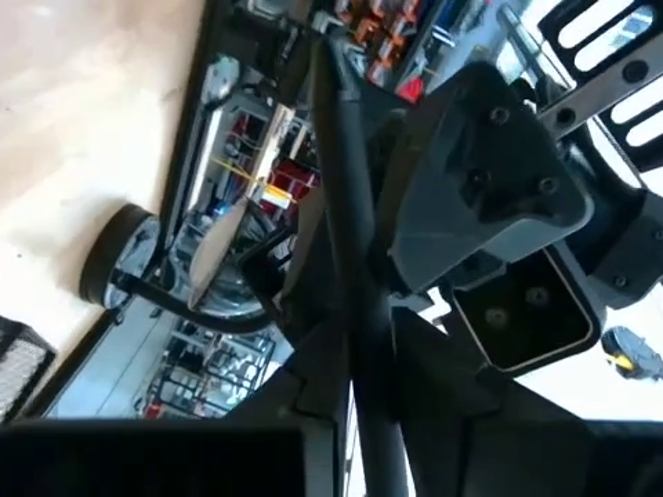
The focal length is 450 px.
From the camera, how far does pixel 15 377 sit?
20.2 cm

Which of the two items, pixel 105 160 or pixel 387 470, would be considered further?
pixel 105 160

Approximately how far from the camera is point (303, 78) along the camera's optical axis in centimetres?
49.8

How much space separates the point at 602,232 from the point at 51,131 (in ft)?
1.114

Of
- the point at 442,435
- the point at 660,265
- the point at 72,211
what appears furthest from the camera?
the point at 72,211

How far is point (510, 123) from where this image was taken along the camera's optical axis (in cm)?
13.2

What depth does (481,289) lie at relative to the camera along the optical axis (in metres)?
0.174

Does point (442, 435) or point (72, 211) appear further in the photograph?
point (72, 211)

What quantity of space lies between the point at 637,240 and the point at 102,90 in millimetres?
368

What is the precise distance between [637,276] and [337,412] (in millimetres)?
183

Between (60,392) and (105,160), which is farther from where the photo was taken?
(60,392)

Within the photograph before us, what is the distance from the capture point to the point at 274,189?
117.42 inches

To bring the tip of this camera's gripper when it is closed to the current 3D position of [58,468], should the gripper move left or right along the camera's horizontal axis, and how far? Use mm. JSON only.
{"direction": "left", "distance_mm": 31}

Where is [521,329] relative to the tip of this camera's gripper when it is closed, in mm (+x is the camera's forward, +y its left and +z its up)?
(62, -64, -12)

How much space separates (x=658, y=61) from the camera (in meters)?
0.131

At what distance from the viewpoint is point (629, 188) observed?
0.619 ft

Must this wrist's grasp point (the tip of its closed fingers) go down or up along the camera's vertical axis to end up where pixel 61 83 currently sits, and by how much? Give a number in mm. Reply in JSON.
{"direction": "up", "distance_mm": 129}

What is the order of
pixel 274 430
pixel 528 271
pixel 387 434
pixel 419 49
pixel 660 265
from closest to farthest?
1. pixel 274 430
2. pixel 387 434
3. pixel 528 271
4. pixel 660 265
5. pixel 419 49

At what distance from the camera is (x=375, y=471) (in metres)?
0.090

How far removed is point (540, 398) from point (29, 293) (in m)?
0.433

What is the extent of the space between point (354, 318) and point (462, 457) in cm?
3.7

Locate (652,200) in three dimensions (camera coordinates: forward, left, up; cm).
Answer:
(19.0, -13.5, 2.0)

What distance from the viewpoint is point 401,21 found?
1.889m

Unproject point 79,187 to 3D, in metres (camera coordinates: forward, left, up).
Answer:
(0.382, 0.218, 0.053)

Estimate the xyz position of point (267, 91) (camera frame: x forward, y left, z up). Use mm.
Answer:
(520, 75, 182)

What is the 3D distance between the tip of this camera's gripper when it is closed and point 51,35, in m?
0.276

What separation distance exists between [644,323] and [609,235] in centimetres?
220.2
